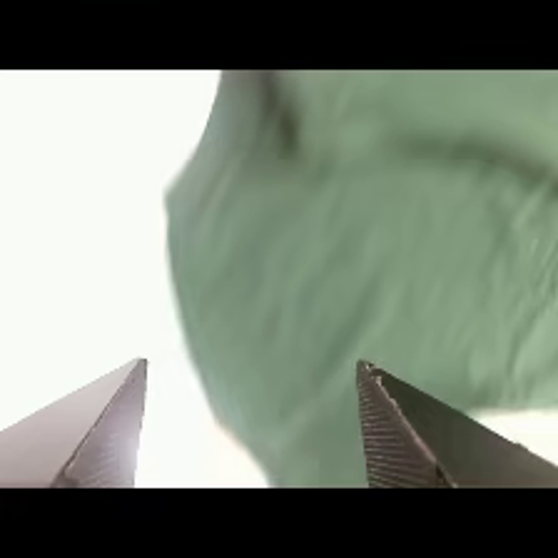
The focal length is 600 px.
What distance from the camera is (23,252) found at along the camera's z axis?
272 millimetres

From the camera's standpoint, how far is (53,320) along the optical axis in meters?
0.29

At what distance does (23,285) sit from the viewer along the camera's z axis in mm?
275

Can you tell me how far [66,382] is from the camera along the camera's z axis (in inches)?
11.80

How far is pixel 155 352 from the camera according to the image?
0.32 meters

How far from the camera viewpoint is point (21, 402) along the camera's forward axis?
0.29 meters

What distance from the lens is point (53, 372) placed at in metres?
0.29
